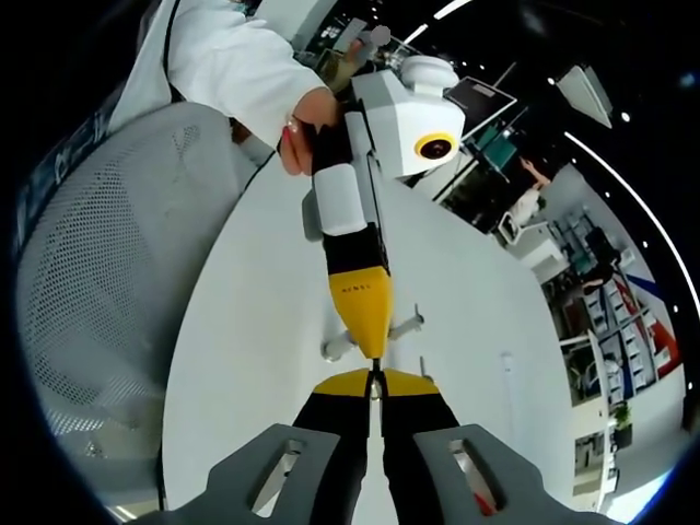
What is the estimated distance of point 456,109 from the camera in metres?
0.110

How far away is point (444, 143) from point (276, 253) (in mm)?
241

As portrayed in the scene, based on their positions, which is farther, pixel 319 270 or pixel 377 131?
pixel 319 270

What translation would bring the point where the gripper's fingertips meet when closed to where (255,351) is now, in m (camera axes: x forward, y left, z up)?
(0.086, 0.119, -0.026)

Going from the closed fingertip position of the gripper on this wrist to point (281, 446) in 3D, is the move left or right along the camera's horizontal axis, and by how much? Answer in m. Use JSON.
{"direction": "left", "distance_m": 0.027}

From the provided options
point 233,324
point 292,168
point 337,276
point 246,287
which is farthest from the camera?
point 246,287

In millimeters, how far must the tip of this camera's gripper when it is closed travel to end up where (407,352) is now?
201

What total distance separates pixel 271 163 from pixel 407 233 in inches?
12.08

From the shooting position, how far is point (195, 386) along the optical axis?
15.6 centimetres

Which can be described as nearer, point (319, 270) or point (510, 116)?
point (319, 270)

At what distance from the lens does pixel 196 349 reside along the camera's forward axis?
177 mm

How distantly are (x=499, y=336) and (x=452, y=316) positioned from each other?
0.564 ft

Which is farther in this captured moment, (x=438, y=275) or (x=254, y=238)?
(x=438, y=275)

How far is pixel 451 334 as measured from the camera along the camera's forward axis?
377mm

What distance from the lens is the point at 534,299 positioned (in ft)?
2.419

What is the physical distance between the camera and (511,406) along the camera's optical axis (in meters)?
0.355

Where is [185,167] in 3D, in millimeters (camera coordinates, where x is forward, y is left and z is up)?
(185, 204, 113)

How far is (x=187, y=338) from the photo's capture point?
0.177 metres

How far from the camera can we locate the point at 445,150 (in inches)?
5.38

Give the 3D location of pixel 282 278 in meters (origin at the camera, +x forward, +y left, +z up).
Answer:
(0.276, 0.102, -0.013)

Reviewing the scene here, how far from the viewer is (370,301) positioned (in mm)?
104

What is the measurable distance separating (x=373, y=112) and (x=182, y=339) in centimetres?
25.6

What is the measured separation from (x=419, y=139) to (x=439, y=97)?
34 millimetres

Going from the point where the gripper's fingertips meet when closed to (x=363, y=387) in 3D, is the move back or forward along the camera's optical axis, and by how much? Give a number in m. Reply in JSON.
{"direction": "back", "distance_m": 0.036}

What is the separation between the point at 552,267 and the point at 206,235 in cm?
435.2

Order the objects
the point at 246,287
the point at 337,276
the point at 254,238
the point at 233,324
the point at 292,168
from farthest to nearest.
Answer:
the point at 254,238
the point at 246,287
the point at 233,324
the point at 292,168
the point at 337,276

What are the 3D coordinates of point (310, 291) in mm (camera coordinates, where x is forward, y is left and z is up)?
(287, 70, -30)
